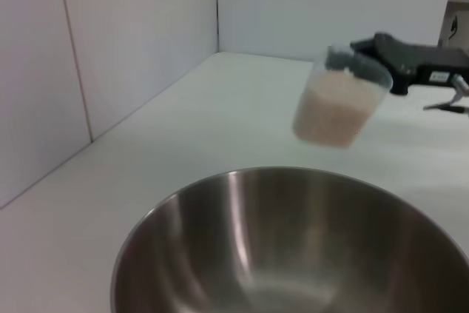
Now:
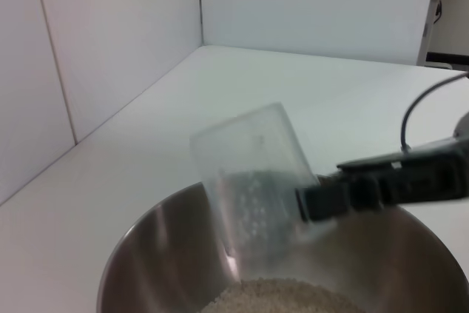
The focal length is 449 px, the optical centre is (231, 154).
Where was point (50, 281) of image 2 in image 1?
[63, 271]
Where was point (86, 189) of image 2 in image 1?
[100, 184]
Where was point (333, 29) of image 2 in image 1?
[348, 38]
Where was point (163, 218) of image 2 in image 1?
[179, 208]
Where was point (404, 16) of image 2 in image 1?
[420, 26]
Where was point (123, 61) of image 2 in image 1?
[140, 62]
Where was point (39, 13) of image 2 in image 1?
[61, 9]
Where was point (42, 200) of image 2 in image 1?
[57, 194]
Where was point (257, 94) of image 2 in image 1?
[272, 99]
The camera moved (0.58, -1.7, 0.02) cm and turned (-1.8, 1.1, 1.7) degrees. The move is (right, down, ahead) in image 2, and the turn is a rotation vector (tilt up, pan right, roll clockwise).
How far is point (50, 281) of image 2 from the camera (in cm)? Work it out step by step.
In image 1: (63, 271)
Lens distortion: small
With the camera's turn undone = (63, 271) rotated by (1.8, -1.1, -1.7) degrees = (58, 262)
Parallax in y = 262 − 281 = -19 px
Pixels from centre = 262 − 154 = 108 px
Depth = (focal length × move down − pixels from centre × move ahead) ÷ parallax = (449 × (-1.7) − 108 × 0.02) ÷ (-19) = (-763.3 − 2.16) ÷ (-19) = -765.46 ÷ (-19) = 40.3 cm
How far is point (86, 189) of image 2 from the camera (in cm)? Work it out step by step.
In image 1: (100, 184)
Lens distortion: small
With the camera's turn undone = (100, 184) rotated by (1.8, -1.1, -1.7) degrees = (92, 174)
Parallax in y = 174 − 189 = -15 px
Pixels from centre = 174 − 154 = 20 px
Depth = (focal length × move down − pixels from centre × move ahead) ÷ parallax = (449 × (-1.7) − 20 × 0.02) ÷ (-15) = (-763.3 − 0.4) ÷ (-15) = -763.7 ÷ (-15) = 50.9 cm
